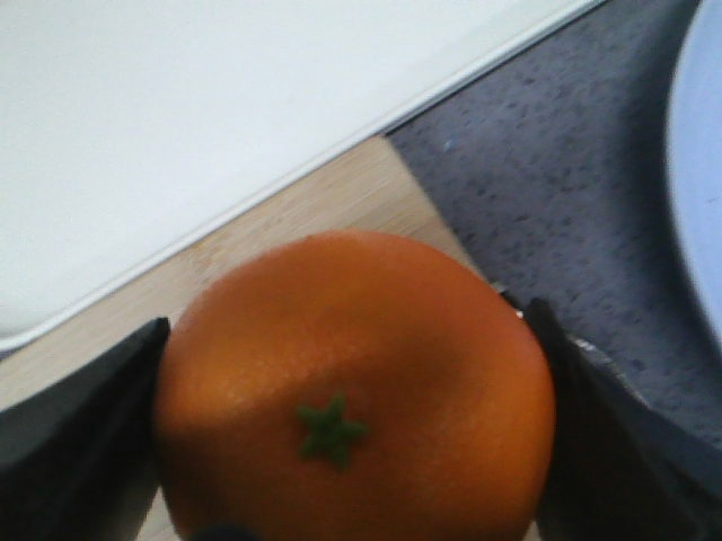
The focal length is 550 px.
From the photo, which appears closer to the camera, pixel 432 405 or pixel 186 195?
pixel 432 405

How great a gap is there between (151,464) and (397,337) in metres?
0.051

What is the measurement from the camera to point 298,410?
0.257 feet

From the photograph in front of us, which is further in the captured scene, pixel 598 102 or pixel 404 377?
pixel 598 102

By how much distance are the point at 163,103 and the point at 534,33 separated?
13.1cm

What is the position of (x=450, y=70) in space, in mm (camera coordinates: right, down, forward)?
(30, -60, 189)

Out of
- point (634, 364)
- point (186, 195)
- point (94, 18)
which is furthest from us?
point (94, 18)

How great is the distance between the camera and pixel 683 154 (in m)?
0.159

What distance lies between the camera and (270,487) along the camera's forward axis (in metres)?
0.076

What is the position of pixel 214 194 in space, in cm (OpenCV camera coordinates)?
(-4.9, -1.7, 18.6)

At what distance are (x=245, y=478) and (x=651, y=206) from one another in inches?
6.17

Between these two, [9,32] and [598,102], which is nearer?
[598,102]

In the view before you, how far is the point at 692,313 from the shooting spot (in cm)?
16.9

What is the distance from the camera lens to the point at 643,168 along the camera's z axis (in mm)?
184

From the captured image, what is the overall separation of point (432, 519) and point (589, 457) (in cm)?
2.7

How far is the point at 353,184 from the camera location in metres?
0.172

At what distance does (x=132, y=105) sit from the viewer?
0.653ft

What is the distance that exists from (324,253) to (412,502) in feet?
0.132

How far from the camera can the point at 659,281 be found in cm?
17.3

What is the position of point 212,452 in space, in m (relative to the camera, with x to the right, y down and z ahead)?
(-0.021, 0.030, 0.080)

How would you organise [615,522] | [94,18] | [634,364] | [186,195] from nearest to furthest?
[615,522] → [634,364] → [186,195] → [94,18]

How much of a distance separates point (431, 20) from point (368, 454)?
16.8cm

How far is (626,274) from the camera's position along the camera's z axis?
17.4 centimetres
